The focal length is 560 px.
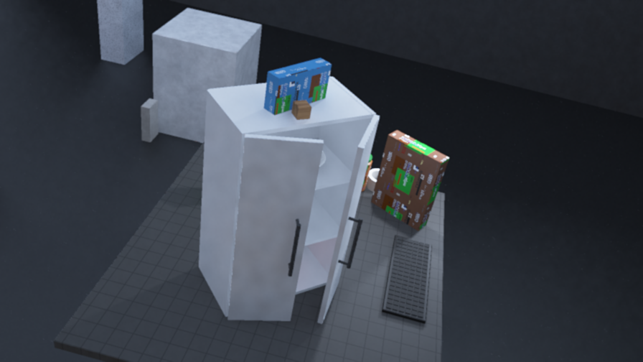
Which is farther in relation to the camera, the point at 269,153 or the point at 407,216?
the point at 407,216

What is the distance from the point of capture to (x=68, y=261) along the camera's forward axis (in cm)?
258.3

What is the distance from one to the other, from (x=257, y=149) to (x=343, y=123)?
0.353m

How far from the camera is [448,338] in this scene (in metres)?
2.569

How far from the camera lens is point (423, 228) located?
200.9 cm

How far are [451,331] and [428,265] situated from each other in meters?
0.926

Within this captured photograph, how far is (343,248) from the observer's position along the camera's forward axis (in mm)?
1503

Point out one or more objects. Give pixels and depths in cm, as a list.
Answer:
- block (301,110): 128.3 cm
- keyboard (408,279): 175.7 cm
- box (408,179): 193.4 cm

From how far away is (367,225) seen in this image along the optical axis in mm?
1971

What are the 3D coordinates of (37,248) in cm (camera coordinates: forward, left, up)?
(261.8, 132.6, -31.7)

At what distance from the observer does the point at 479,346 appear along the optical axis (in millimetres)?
2560

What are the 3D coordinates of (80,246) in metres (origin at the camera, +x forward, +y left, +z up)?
(2.676, 1.150, -0.310)

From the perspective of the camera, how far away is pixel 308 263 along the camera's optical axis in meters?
1.749

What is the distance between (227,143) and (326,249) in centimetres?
55.9

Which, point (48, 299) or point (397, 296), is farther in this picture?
point (48, 299)

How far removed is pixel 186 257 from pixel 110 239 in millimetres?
1214

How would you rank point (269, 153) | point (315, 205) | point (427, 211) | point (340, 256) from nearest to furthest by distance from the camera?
point (269, 153) → point (340, 256) → point (315, 205) → point (427, 211)

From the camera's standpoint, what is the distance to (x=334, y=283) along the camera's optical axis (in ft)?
5.170
